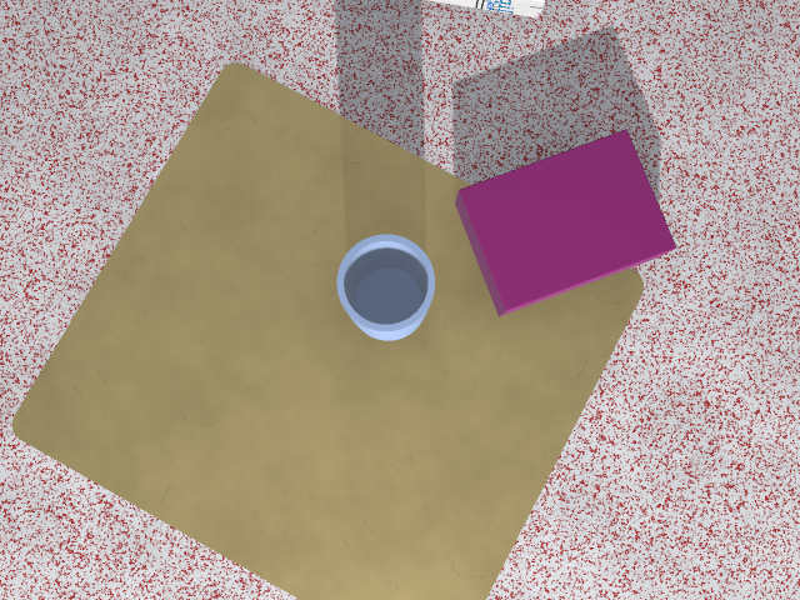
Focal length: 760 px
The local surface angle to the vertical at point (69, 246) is 90°.
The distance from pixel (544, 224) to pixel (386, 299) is 12 cm.
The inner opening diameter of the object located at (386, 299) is 5 cm.
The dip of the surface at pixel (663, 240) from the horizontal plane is 0°.
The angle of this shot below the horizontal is 83°.
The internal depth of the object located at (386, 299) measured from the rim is 9 cm.
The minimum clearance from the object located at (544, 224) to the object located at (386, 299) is 4 cm.
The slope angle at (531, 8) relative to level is 90°.
